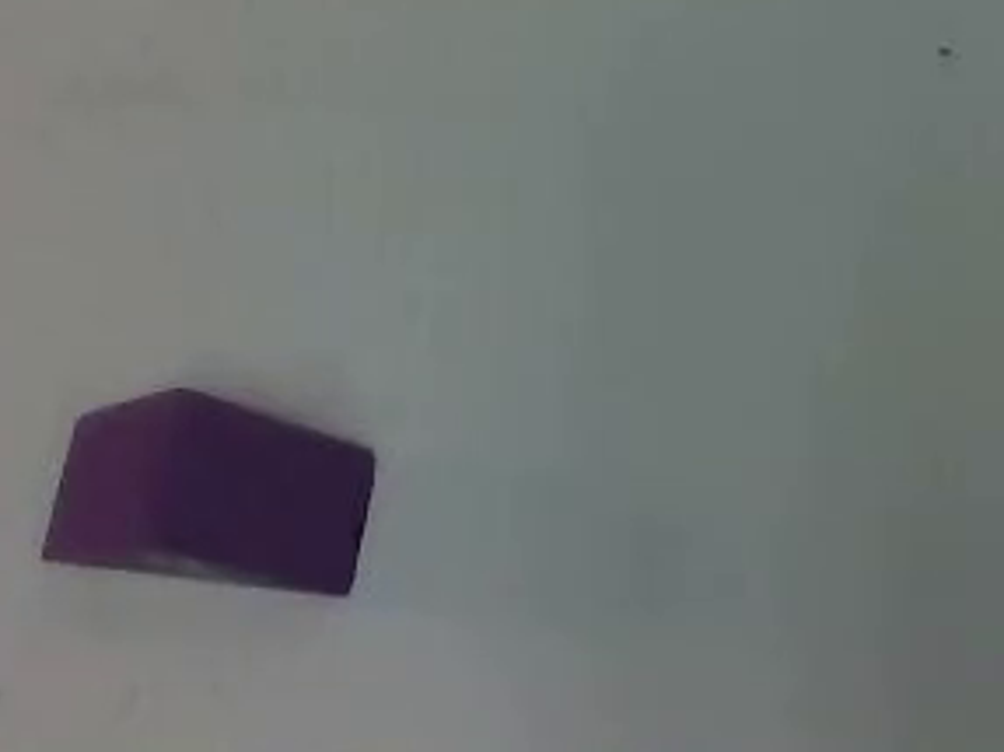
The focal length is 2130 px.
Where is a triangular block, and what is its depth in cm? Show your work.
Pixel: (208, 494)
Edges: (66, 470), (368, 505)
Span in pixels = sqrt((368 - 66)**2 + (505 - 470)**2) = 304 px
True span ~ 5.7 cm
Depth = focal length * true span / span in pixels = 2130 * 5.7 / 304 = 39.9 cm
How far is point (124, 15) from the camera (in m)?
0.448
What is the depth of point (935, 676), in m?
0.398
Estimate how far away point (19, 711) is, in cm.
39.7
